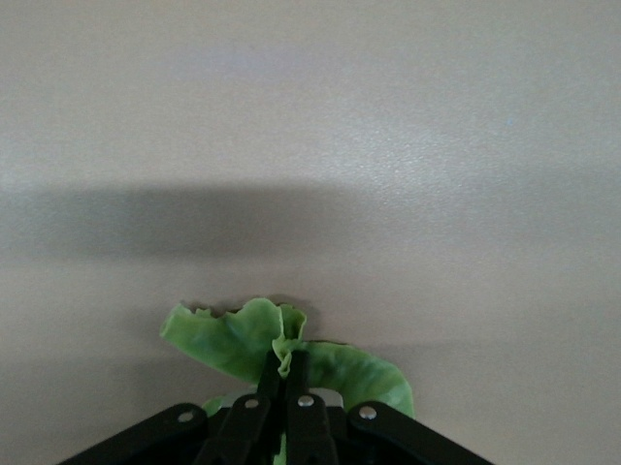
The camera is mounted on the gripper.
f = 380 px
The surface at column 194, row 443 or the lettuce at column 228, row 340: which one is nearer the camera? The surface at column 194, row 443 sits closer.
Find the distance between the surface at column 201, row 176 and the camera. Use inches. Estimated at 5.5 in.
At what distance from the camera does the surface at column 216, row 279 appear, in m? 0.145 m from the camera.
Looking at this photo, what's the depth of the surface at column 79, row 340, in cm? Its depth is about 14.7 cm.
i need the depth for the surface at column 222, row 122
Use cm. That's 13.7 cm.
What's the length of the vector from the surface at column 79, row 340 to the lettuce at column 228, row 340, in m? I'd say 0.059 m.
